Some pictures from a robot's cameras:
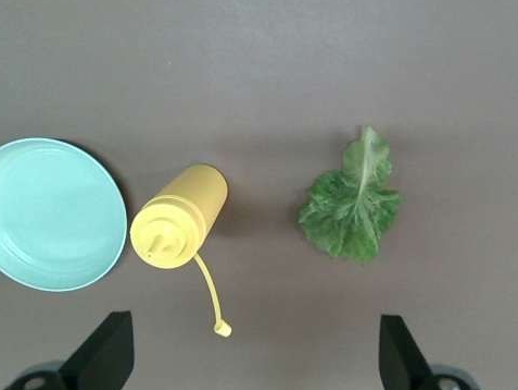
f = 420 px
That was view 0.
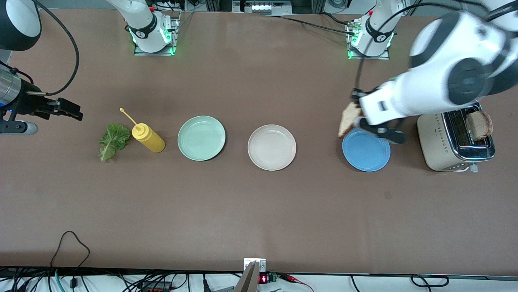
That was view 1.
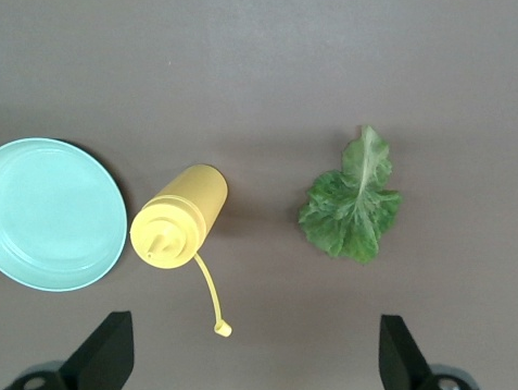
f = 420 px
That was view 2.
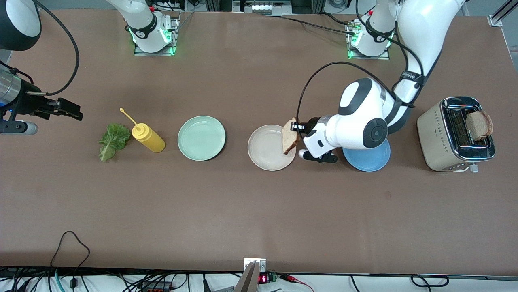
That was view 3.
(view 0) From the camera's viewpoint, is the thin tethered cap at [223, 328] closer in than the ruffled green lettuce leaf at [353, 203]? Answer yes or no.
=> Yes
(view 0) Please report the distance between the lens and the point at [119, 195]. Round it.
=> 53 centimeters
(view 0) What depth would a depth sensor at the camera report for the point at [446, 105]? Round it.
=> 48 centimeters
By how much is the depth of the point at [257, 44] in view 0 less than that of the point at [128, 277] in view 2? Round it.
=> 10 centimeters
